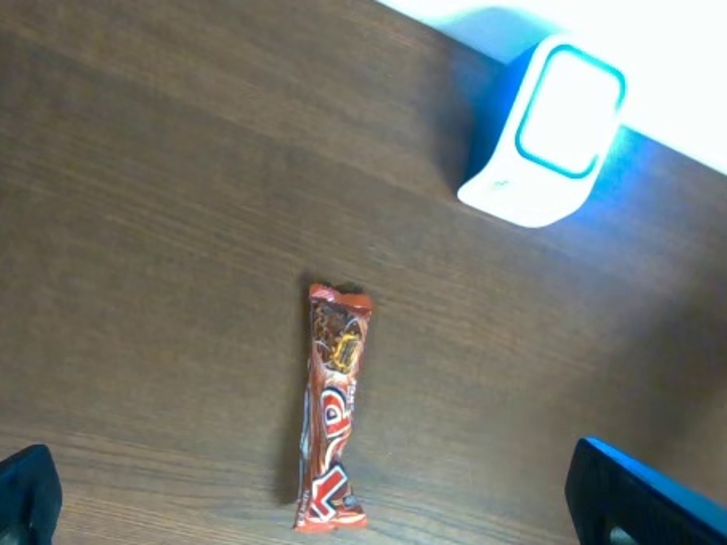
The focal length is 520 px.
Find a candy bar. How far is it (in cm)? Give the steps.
Position in the image: (332, 405)
Opposite edges: (329, 529), (344, 285)
Size in pixels = √((344 - 329)² + (529 - 285)²) = 244 px
True size ≈ 17.5 cm
Depth = focal length · true size / size in pixels = 520 · 17.5 / 244 = 37.3 cm
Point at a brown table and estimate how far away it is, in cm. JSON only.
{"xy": [94, 287], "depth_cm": 35.2}
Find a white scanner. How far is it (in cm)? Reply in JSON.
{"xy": [547, 134], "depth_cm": 38.8}
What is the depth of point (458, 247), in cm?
43.9
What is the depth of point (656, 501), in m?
0.072
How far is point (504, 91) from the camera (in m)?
0.420
